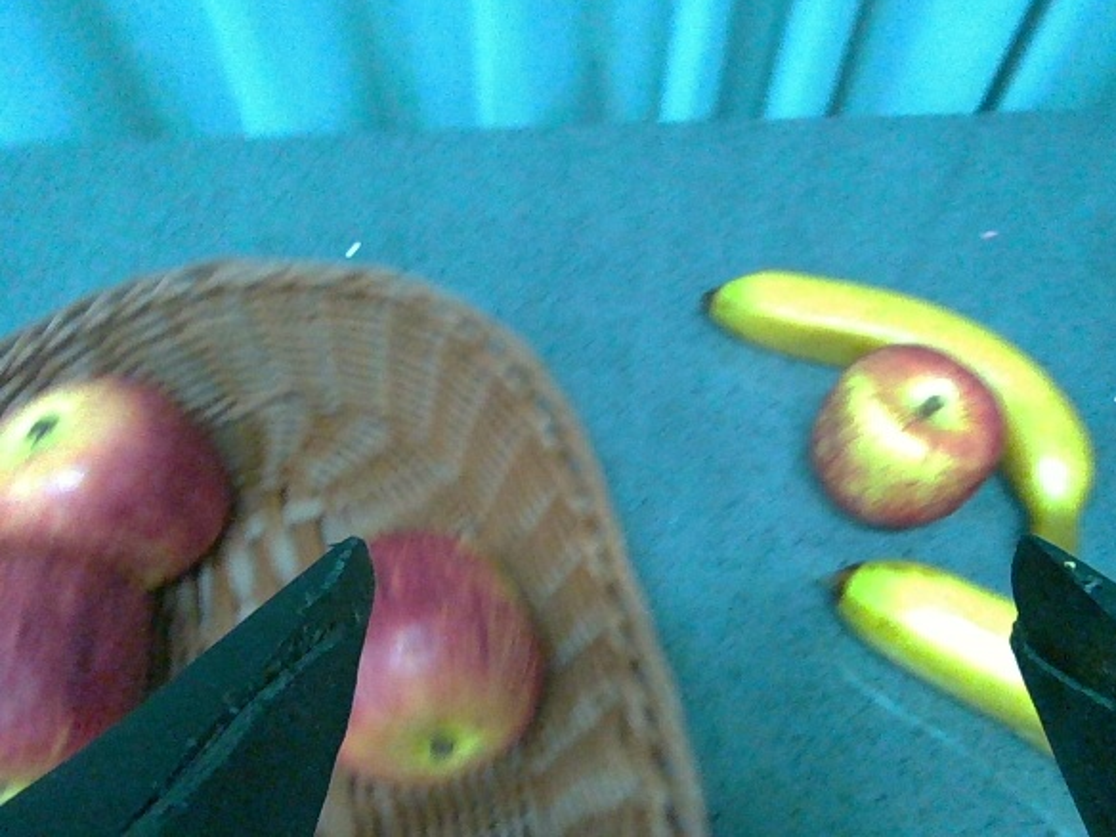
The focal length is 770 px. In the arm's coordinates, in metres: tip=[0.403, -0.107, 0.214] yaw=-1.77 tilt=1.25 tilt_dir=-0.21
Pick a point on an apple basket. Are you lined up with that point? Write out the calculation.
Apple basket: pixel (367, 406)
Where the gripper would land if lowered straight down: (603, 810)
Error right in the picture ≈ -0.100 m
Error up in the picture ≈ 0.155 m
Picture right, in the arm's axes = (cos(yaw), sin(yaw)) = (cos(-1.77), sin(-1.77)) = (-0.198, -0.980)
Picture up, in the arm's axes = (-sin(yaw), cos(yaw)) = (0.980, -0.198)
Move = error right * picture right + error up * picture up = -0.100 * (-0.198, -0.980) + 0.155 * (0.980, -0.198) = (0.172, 0.067) m
Goal = tip + move = (0.403, -0.107) + (0.172, 0.067) = (0.575, -0.040) m
Length of the move = sqrt(0.172^2 + 0.067^2) = 0.185 m
Lined up (within 0.02 m)? 0.185 >= 0.02, so no
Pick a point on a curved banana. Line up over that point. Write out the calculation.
Curved banana: pixel (941, 625)
Where the gripper would land if lowered straight down: (603, 810)
Error right in the picture ≈ 0.117 m
Error up in the picture ≈ 0.063 m
Picture right, in the arm's axes = (cos(yaw), sin(yaw)) = (cos(-1.77), sin(-1.77)) = (-0.198, -0.980)
Picture up, in the arm's axes = (-sin(yaw), cos(yaw)) = (0.980, -0.198)
Move = error right * picture right + error up * picture up = 0.117 * (-0.198, -0.980) + 0.063 * (0.980, -0.198) = (0.039, -0.127) m
Goal = tip + move = (0.403, -0.107) + (0.039, -0.127) = (0.442, -0.234) m
Length of the move = sqrt(0.039^2 + (-0.127)^2) = 0.133 m
Already lined up (within 0.02 m)? 0.133 >= 0.02, so no
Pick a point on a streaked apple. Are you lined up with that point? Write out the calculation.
Streaked apple: pixel (910, 430)
Where the gripper would land if lowered straight down: (603, 810)
Error right in the picture ≈ 0.110 m
Error up in the picture ≈ 0.124 m
Picture right, in the arm's axes = (cos(yaw), sin(yaw)) = (cos(-1.77), sin(-1.77)) = (-0.198, -0.980)
Picture up, in the arm's axes = (-sin(yaw), cos(yaw)) = (0.980, -0.198)
Move = error right * picture right + error up * picture up = 0.110 * (-0.198, -0.980) + 0.124 * (0.980, -0.198) = (0.100, -0.132) m
Goal = tip + move = (0.403, -0.107) + (0.100, -0.132) = (0.503, -0.239) m
Length of the move = sqrt(0.100^2 + (-0.132)^2) = 0.166 m
Lined up (within 0.02 m)? 0.166 >= 0.02, so no
